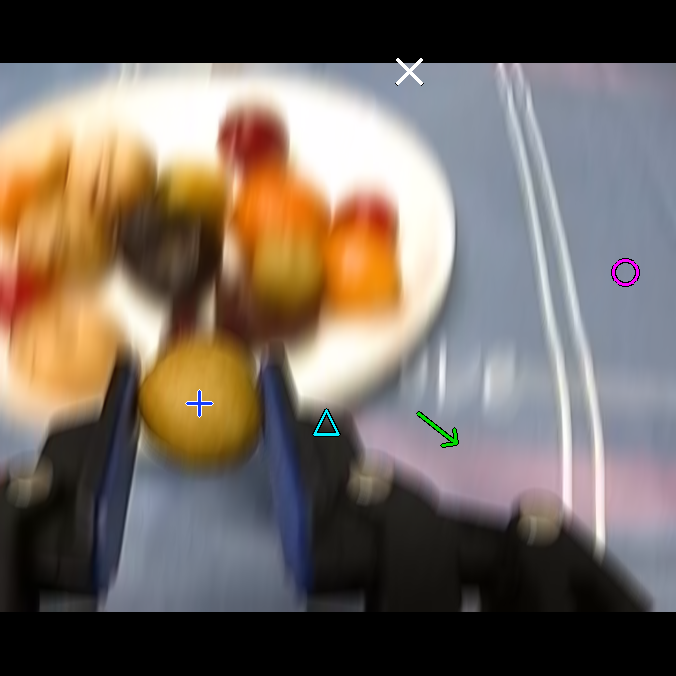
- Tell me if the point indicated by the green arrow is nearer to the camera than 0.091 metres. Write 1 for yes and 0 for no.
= 0
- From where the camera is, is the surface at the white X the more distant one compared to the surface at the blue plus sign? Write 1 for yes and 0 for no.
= 1
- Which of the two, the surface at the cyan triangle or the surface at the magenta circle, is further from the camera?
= surface at the magenta circle
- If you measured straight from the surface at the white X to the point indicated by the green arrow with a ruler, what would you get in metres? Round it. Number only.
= 0.29
